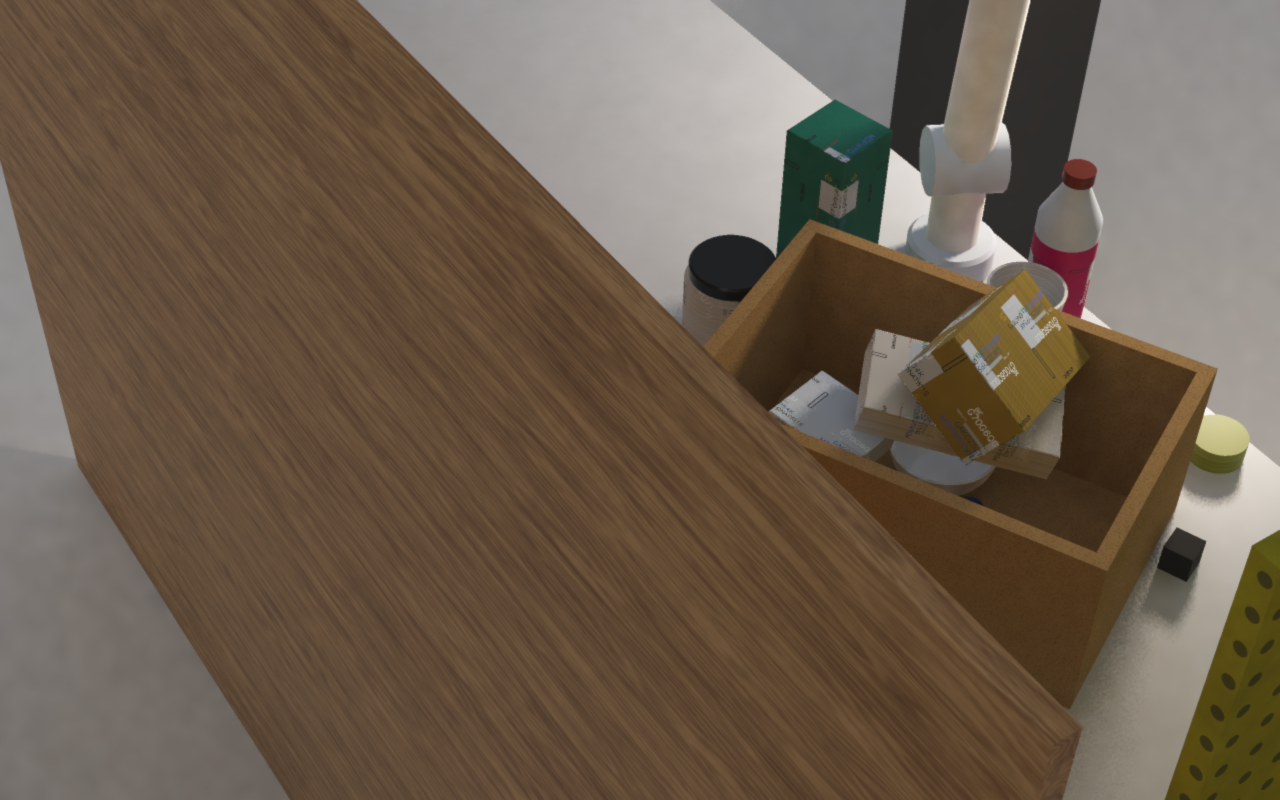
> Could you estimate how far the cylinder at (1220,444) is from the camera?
~1.8 meters
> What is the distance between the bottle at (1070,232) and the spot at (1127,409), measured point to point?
~0.2 meters
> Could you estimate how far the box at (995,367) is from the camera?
~1.6 meters
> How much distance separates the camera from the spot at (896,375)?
~1.7 meters
